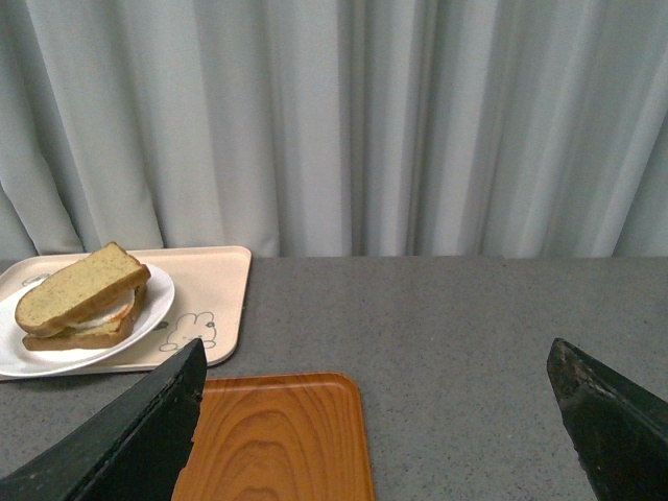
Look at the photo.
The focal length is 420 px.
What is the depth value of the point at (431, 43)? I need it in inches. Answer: 22.5 inches
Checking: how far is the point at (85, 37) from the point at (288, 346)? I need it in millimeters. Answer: 464 millimeters
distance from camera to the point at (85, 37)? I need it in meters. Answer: 0.517 meters
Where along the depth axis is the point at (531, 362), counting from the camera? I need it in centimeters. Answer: 48.8 centimeters
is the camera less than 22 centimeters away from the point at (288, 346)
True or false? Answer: False
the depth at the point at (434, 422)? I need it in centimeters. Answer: 41.7 centimeters
